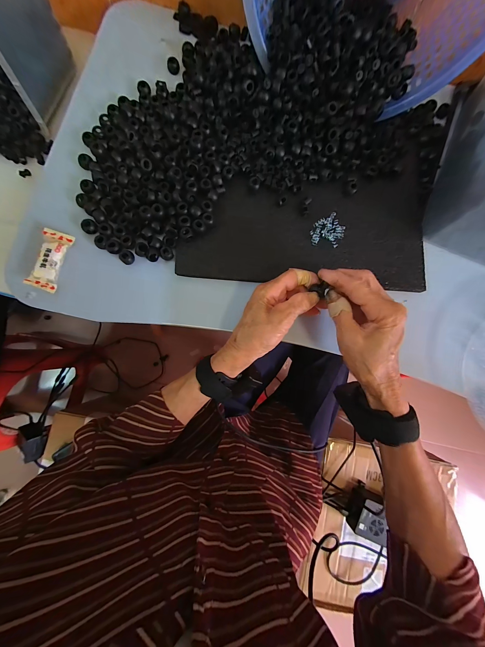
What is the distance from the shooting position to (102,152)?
296mm

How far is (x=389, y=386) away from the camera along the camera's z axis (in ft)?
0.735

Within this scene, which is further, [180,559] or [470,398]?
[470,398]

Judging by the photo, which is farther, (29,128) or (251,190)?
(29,128)

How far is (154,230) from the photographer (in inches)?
11.71

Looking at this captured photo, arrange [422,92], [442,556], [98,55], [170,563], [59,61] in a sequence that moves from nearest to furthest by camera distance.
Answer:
[170,563]
[442,556]
[422,92]
[98,55]
[59,61]

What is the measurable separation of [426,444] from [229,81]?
1.897 meters

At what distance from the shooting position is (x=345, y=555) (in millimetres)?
498

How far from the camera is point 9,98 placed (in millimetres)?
349

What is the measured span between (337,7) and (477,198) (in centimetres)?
28.4

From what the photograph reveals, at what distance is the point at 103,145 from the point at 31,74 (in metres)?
0.169

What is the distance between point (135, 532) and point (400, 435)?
253mm

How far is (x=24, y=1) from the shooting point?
0.299 metres

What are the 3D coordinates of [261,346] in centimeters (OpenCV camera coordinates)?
(2.0, 2.5, 24.5)

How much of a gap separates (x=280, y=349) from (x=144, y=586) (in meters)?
0.383

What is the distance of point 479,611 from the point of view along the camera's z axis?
0.194 metres

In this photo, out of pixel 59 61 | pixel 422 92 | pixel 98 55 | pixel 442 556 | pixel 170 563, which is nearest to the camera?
pixel 170 563

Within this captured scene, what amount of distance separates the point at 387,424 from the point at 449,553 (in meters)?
0.112

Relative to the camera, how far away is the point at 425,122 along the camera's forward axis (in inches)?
13.52

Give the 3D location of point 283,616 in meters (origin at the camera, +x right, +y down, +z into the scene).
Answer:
(0.034, 0.240, 0.186)

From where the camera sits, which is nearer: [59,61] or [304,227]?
[304,227]

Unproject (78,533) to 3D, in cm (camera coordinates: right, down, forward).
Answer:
(-12.5, 16.0, 17.4)

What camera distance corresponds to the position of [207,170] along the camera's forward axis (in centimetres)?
30.3
